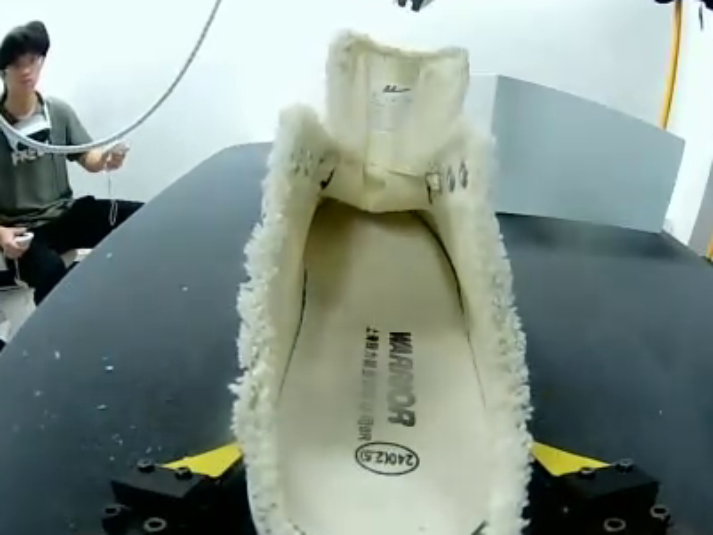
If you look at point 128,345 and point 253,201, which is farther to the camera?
point 253,201

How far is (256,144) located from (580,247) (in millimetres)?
582

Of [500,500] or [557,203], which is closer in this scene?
[500,500]

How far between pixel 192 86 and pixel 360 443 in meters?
1.639

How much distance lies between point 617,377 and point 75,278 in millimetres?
361

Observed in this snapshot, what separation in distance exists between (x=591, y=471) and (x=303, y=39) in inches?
61.70

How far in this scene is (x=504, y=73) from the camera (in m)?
1.322

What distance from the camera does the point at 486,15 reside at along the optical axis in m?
1.213

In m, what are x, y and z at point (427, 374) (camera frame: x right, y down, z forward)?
(0.022, 0.033, 0.112)

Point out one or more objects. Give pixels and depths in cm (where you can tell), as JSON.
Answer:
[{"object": "tongue", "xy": [395, 112]}, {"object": "insole", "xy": [377, 391], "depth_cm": 10.7}]

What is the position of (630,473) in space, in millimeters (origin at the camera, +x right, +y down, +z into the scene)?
(63, 46, 60)

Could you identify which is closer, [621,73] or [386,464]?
[386,464]

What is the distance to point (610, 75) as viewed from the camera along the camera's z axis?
123.4 cm

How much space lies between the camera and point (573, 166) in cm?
34.3

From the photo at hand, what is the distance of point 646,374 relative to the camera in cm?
15.4

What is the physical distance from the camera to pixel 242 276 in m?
0.226

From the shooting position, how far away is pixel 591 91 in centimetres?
128.8

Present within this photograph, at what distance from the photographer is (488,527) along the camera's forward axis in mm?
60
